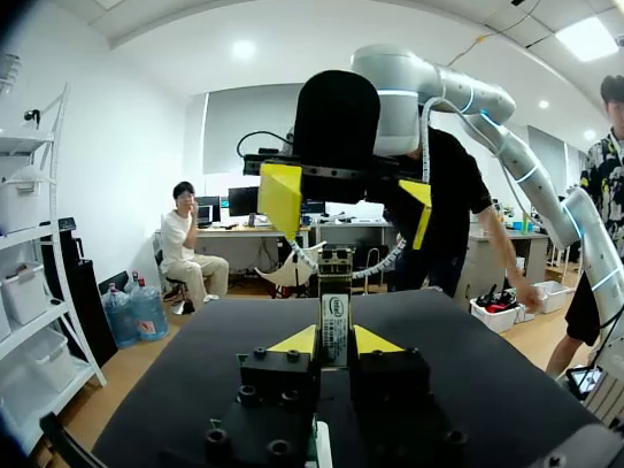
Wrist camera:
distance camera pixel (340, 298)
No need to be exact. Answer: 0.11 m or so.
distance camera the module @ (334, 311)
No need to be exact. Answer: 0.11 m or so.
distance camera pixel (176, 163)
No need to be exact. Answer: 2.80 m or so.
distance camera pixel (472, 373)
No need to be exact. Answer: 0.28 m or so.
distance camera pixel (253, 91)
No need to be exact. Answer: 2.76 m or so.
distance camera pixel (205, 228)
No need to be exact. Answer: 2.67 m or so.
